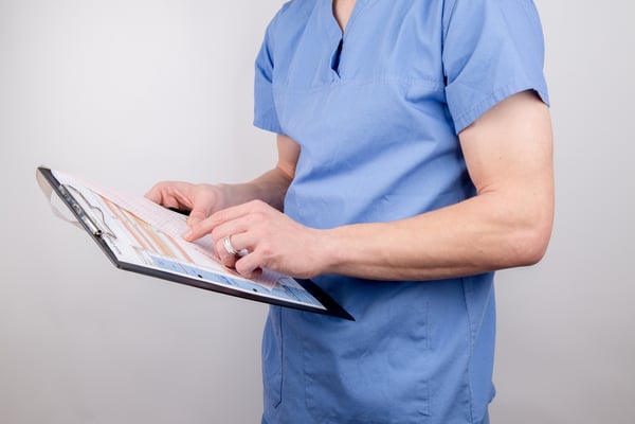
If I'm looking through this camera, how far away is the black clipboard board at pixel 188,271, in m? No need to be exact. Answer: Approximately 0.73 metres.
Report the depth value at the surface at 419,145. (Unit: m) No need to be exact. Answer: About 0.85 metres.
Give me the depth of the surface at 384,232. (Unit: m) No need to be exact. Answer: The surface at 384,232 sits about 0.81 metres away.
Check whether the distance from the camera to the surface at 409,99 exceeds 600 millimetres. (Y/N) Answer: Y
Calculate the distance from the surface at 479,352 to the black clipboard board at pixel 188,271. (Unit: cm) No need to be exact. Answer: roughly 35 centimetres
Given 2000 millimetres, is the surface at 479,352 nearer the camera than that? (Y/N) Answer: Y
